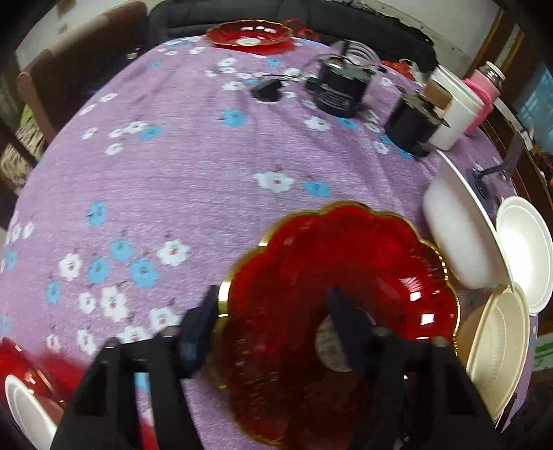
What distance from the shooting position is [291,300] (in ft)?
0.361

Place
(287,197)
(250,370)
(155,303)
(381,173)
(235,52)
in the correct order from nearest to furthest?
(250,370) → (155,303) → (287,197) → (381,173) → (235,52)

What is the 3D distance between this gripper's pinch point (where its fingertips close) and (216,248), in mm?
46

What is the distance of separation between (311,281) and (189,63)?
347 millimetres

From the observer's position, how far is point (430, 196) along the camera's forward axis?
4.98 inches

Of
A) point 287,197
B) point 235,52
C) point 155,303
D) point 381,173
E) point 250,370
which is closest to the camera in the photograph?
point 250,370

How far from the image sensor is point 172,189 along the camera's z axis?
0.479 feet

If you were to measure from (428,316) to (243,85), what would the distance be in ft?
0.970

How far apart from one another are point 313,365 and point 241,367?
0.154 feet

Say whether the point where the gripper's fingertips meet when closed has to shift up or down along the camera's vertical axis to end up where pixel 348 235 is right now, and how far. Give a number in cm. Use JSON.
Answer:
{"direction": "up", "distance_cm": 3.3}

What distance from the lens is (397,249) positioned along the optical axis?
0.398 ft

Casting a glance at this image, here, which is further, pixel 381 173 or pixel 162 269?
pixel 381 173

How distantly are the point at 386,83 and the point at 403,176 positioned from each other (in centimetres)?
22.8

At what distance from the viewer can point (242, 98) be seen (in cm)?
19.9

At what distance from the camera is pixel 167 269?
0.407 ft

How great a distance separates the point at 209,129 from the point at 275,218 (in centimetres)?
10.9

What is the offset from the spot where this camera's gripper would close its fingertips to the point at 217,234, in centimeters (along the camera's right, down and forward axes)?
(-3.9, -3.3, 0.7)

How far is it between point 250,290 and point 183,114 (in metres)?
0.192

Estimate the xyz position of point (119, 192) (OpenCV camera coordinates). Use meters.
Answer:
(-0.130, -0.033, 0.138)

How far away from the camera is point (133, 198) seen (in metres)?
0.139

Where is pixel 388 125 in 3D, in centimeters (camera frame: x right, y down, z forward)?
(13.4, -12.8, 20.2)

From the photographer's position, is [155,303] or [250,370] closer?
[250,370]

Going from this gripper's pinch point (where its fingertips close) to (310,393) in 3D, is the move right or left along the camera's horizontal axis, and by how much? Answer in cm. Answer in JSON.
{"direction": "right", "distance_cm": 2.1}

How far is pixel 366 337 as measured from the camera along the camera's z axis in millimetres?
70

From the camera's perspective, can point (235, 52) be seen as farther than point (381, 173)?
Yes

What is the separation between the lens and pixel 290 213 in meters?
0.149

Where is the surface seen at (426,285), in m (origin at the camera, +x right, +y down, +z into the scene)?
(0.106, 0.037, 0.119)
